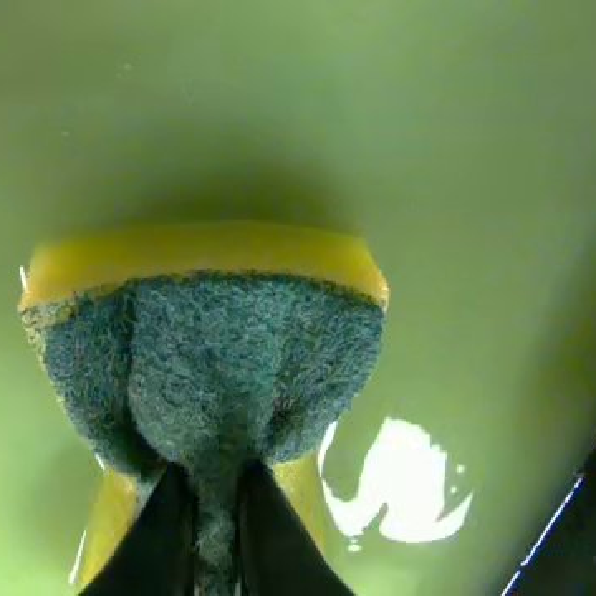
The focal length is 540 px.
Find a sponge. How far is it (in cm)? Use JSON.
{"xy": [206, 358], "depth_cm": 8.3}
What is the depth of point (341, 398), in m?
0.089
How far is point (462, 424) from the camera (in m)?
0.109
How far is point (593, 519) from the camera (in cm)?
10.9
